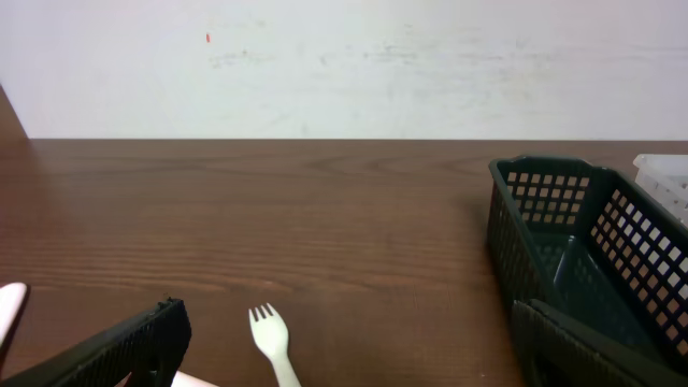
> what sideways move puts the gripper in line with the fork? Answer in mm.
61 to the left
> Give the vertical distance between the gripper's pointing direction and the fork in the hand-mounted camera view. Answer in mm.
144 down
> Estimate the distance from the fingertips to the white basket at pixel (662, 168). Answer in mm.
437
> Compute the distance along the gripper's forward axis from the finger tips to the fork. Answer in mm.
130
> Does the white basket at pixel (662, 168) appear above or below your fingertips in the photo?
above
